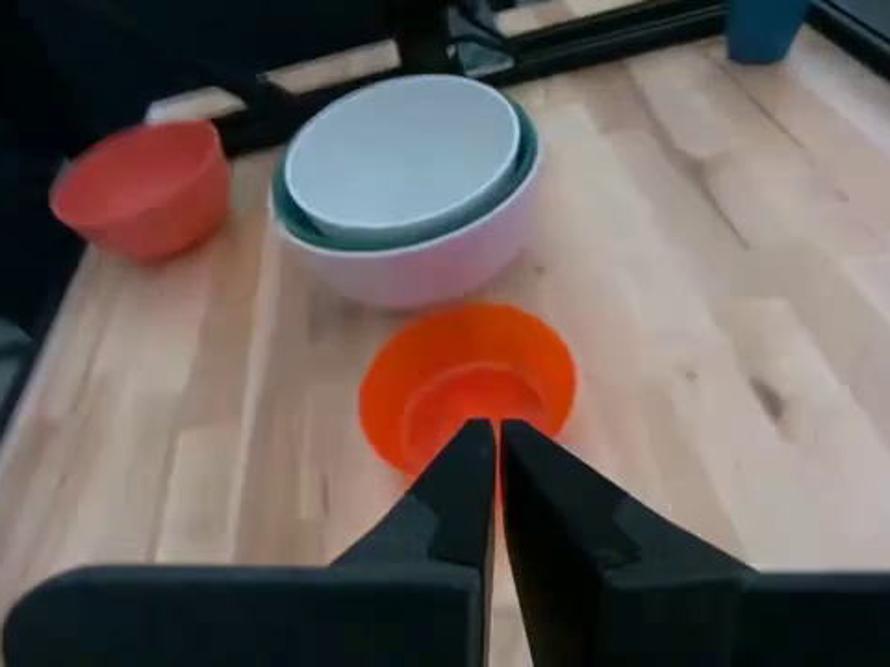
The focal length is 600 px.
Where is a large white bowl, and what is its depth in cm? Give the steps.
Position in the image: (403, 154)
Edges: (286, 157), (514, 157)
Size in pixels = 514 - 286 = 228 px
True size: about 14.8 cm
Distance = focal length * true size / size in pixels = 600 * 14.8 / 228 = 38.9 cm
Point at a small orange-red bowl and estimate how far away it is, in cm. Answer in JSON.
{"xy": [119, 188], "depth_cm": 55.3}
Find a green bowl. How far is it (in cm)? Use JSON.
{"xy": [288, 212], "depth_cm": 37.6}
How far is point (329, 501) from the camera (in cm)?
34.5
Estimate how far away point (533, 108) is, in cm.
57.8
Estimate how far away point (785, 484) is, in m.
0.298
